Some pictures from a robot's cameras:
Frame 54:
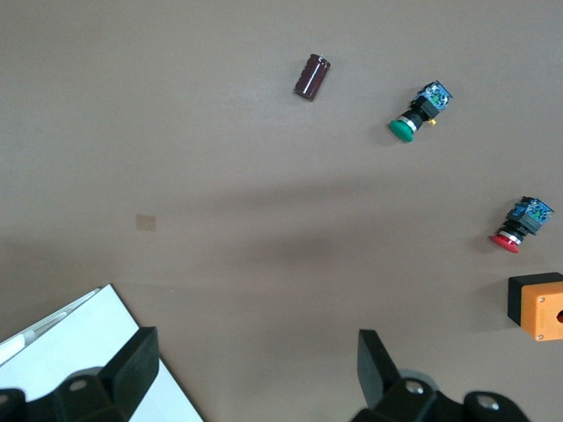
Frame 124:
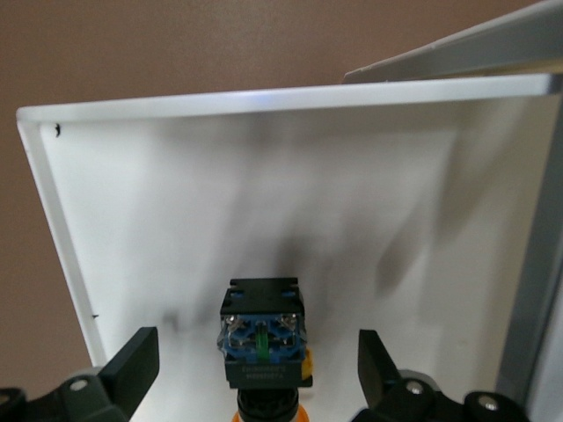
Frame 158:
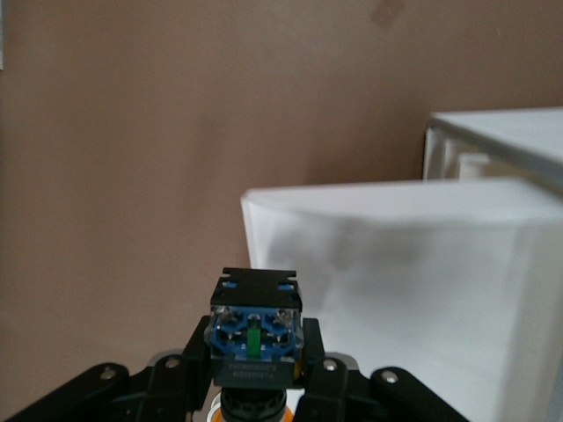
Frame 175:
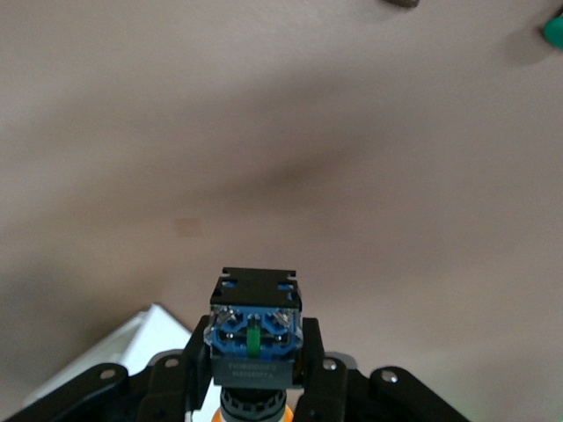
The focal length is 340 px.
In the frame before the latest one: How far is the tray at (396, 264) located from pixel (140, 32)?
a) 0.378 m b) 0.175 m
a)
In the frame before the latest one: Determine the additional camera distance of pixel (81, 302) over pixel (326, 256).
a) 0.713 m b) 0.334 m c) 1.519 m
b)
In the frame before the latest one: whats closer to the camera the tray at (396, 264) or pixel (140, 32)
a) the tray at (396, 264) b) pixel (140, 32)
a)
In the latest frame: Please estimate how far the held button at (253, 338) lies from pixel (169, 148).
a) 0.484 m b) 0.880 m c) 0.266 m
c)
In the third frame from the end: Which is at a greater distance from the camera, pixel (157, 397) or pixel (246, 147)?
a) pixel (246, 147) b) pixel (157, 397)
b)
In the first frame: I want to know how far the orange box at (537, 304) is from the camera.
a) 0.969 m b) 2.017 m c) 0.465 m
c)
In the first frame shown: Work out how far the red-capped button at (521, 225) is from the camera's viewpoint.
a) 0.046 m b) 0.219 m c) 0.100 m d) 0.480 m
d)
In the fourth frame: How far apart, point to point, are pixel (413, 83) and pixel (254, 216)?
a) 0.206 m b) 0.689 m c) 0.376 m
a)
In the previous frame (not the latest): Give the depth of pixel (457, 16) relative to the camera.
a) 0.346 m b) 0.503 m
a)
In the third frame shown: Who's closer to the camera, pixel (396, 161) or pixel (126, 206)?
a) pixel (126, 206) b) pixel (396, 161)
b)
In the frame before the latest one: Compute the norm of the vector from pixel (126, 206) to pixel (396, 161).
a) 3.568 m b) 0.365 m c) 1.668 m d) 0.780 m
b)
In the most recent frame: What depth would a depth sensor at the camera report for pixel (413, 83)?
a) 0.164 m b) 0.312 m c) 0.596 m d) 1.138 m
b)
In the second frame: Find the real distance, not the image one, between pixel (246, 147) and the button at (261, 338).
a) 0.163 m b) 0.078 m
b)
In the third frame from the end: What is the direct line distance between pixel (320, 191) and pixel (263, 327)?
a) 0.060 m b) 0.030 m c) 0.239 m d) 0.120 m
a)
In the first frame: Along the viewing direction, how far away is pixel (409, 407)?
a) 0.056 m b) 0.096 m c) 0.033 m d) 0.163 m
b)
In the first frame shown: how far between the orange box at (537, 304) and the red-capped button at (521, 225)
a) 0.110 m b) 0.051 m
a)
